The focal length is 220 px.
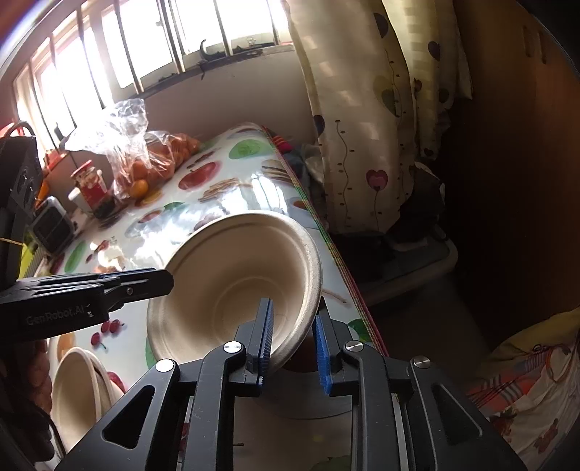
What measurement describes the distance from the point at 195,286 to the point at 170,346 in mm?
59

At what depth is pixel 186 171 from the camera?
1.377 ft

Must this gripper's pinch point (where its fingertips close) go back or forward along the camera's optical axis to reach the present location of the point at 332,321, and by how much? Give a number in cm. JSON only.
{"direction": "back", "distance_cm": 3.3}

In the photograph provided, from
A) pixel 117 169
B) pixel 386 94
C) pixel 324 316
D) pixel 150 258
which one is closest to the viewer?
pixel 324 316

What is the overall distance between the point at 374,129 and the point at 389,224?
0.187 metres

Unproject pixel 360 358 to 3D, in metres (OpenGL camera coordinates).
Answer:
(0.025, -0.041, -0.070)

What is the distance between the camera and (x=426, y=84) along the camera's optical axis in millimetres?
424

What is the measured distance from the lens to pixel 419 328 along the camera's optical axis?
0.696m

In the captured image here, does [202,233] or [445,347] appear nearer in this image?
[202,233]

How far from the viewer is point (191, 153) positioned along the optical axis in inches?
18.53

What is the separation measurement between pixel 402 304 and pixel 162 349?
2.819 feet

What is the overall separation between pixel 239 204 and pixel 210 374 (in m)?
0.237

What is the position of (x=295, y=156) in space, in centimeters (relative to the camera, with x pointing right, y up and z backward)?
(1.7, 24.6, -57.7)

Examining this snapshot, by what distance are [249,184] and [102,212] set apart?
0.389 metres

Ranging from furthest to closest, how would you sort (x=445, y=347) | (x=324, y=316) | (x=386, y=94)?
(x=445, y=347)
(x=386, y=94)
(x=324, y=316)

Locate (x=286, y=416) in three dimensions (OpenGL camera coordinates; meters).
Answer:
(-0.002, -0.111, -0.114)

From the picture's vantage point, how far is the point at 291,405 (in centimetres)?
11.9

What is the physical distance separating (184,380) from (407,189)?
483mm

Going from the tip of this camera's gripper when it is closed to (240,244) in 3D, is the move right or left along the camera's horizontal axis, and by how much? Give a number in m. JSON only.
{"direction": "left", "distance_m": 0.040}

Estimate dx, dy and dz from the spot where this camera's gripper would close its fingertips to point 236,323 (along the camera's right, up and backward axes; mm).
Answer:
(-43, -24, -35)

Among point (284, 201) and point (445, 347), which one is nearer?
point (284, 201)

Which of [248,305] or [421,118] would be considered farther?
[421,118]

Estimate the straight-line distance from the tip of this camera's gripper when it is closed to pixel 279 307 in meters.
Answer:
0.035

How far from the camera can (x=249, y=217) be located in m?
0.170

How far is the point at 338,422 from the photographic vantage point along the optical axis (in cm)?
10.5

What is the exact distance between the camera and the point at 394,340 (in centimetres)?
69.4

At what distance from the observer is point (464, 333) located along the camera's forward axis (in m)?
0.624
